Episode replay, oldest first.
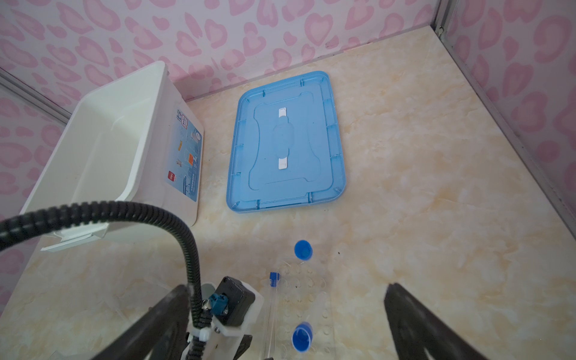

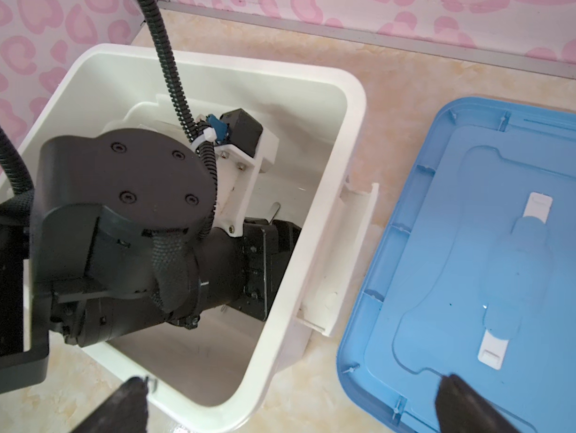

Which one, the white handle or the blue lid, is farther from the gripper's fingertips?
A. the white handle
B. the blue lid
B
